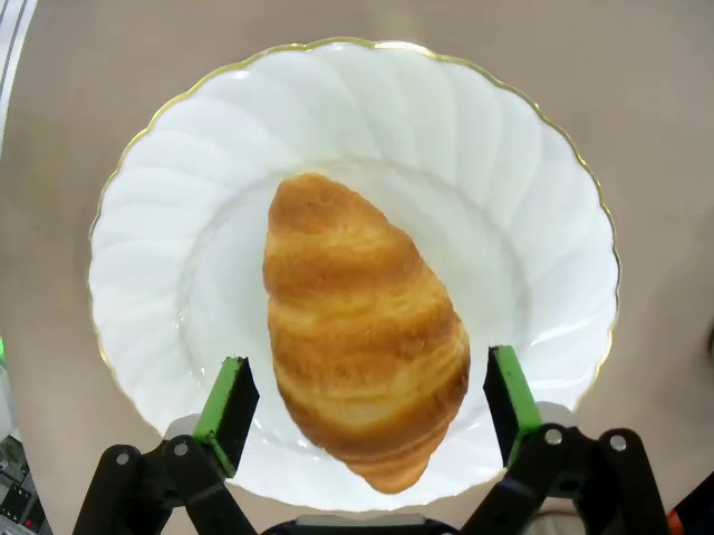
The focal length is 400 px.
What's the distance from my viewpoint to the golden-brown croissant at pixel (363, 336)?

It's roughly 5in from the lens.

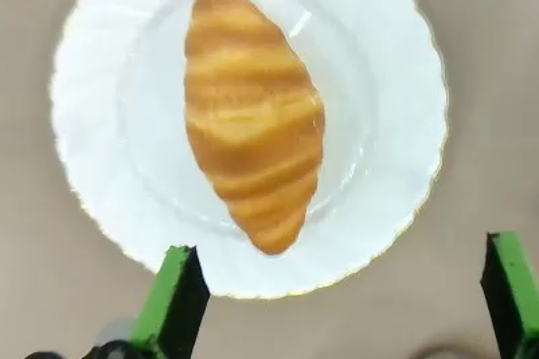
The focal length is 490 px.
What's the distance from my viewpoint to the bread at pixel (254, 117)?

It's roughly 9in from the lens.

